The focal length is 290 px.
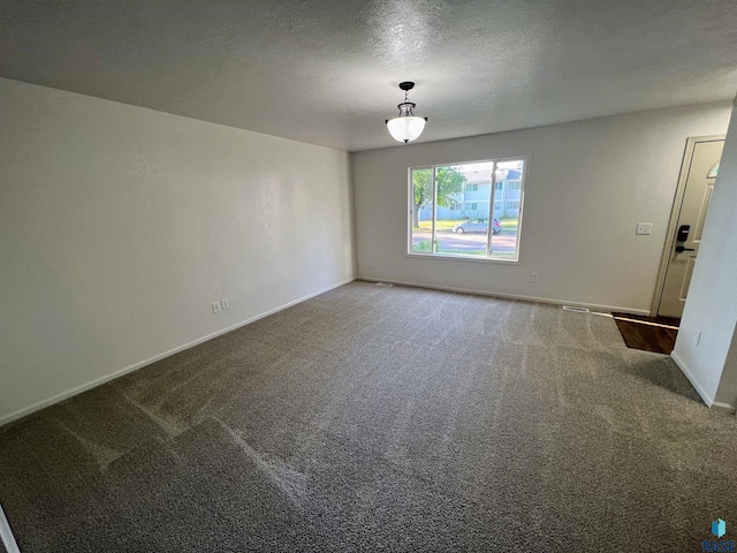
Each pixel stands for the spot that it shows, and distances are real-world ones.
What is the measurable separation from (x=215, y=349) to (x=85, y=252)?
1.40 meters

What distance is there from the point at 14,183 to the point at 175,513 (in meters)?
2.45

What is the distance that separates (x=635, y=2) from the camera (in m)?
1.39

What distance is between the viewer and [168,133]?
111 inches

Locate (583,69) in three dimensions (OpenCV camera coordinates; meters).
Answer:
(1.57, -1.51, 2.11)

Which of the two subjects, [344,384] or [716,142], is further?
[716,142]

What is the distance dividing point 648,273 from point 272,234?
15.8 feet

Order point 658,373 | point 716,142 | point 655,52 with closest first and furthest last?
point 655,52, point 658,373, point 716,142

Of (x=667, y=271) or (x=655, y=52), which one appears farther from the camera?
(x=667, y=271)

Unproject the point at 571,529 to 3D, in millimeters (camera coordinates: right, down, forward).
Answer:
(925, 1150, 1319)

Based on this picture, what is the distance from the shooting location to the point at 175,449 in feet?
6.01

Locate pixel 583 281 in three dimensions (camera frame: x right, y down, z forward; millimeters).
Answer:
(2900, 70, 3916)

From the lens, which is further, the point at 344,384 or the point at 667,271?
the point at 667,271

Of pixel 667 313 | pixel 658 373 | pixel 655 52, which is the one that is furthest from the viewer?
pixel 667 313

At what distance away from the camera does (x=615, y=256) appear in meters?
3.67

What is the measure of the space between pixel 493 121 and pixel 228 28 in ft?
9.89

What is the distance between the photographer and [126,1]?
129 cm

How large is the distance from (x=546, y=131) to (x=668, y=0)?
8.51 feet

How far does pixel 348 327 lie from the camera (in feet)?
11.7

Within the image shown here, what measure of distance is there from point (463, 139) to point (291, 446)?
441 centimetres

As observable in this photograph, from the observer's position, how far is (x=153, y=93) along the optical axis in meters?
2.32

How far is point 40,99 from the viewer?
6.84ft

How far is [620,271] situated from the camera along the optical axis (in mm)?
3684
